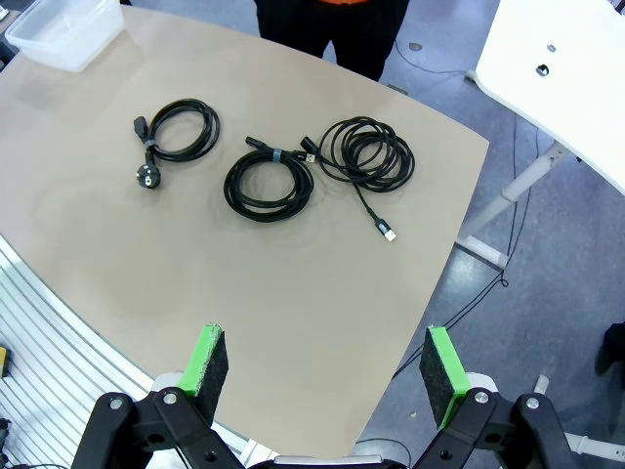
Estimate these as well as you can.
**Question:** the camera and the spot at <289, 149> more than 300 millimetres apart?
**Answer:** yep

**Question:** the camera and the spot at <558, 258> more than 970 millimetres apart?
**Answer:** yep

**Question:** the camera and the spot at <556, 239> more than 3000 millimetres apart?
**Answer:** nope

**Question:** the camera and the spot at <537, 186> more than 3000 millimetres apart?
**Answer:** nope

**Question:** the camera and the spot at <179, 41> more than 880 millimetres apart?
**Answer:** nope

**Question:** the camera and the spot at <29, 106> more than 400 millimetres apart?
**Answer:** yep

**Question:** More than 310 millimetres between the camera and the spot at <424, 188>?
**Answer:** yep

